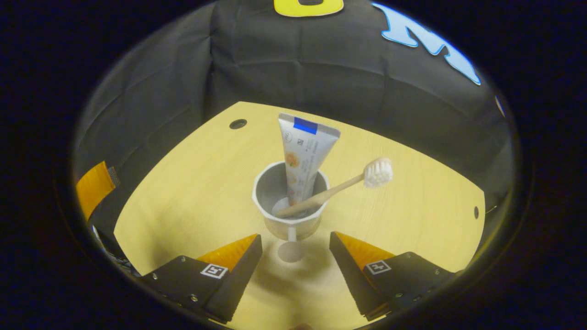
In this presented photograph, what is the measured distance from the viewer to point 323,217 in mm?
227

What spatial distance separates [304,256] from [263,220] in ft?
0.306

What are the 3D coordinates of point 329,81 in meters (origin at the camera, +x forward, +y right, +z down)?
(0.427, 0.125, -0.354)

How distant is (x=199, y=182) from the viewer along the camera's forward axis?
0.266m

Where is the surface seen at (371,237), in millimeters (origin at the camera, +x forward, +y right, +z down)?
(197, 128, 130)

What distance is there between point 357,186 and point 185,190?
1.174ft

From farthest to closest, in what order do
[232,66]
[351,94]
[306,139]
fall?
[232,66], [351,94], [306,139]

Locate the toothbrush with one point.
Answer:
[335, 187]

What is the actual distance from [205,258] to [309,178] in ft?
0.407

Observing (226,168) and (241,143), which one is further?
(241,143)

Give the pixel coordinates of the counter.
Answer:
(192,193)

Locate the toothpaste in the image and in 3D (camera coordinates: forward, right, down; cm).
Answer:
(302,156), at (11.5, 0.6, -1.1)

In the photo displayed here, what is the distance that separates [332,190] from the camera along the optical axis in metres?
0.120

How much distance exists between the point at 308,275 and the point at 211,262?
158mm

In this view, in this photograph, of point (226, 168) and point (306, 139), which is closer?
point (306, 139)

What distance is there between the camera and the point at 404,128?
40.2 cm

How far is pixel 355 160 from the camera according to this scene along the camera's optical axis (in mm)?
302

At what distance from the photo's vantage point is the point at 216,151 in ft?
1.054

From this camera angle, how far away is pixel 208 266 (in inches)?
2.47

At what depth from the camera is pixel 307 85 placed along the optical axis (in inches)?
18.86

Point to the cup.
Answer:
(290, 202)
